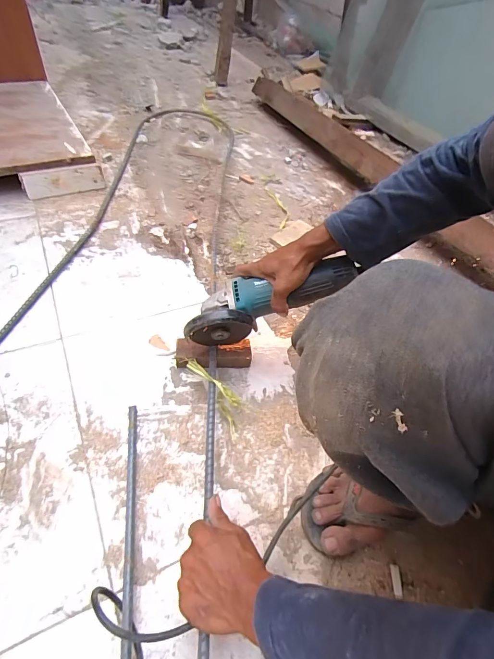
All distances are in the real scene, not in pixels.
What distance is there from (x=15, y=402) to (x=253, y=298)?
395 mm

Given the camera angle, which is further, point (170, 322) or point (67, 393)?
point (170, 322)

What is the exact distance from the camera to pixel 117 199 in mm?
931

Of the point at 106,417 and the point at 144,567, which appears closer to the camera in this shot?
the point at 144,567

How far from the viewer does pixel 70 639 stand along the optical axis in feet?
1.226

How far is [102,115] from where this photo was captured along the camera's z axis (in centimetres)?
127.6

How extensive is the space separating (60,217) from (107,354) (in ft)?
1.488

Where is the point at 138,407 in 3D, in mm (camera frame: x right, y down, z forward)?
(-170, 123, 554)

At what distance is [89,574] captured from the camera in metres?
0.410

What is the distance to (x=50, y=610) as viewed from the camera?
385 mm

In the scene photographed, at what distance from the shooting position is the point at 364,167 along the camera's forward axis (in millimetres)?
1052

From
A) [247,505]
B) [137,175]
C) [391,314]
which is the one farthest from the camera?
[137,175]

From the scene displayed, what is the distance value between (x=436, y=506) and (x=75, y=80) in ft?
6.203

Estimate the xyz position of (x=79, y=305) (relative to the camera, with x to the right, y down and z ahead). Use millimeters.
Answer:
(-322, -46, 676)

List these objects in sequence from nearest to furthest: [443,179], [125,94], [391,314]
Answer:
[391,314] → [443,179] → [125,94]

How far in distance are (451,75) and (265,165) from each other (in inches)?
44.70

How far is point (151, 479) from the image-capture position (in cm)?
48.3

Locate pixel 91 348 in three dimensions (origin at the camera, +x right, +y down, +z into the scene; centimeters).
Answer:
(-26.8, 3.4, 60.9)

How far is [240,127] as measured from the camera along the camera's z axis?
4.306ft

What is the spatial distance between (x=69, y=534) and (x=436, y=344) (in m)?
0.476

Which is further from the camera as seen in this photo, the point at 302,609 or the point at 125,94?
the point at 125,94

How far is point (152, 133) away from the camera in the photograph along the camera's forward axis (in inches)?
47.05

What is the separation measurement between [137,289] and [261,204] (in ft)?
1.494
